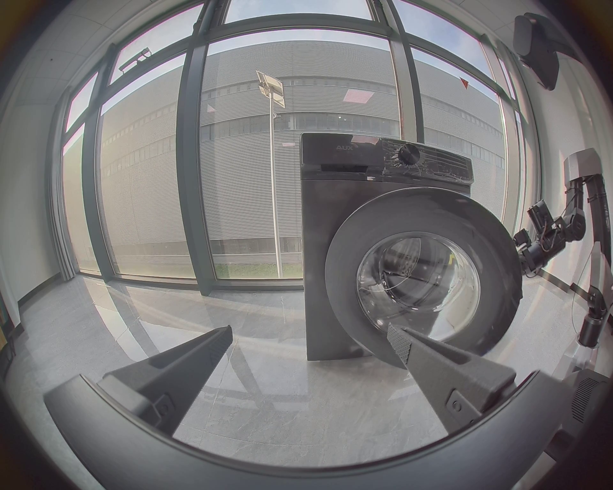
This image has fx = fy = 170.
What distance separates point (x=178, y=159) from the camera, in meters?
0.801
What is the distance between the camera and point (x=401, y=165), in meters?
0.378
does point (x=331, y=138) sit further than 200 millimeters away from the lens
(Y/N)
Y
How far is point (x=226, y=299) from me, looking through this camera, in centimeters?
107.2
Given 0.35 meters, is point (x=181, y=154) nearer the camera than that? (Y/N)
N
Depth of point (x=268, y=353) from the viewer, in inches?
26.5
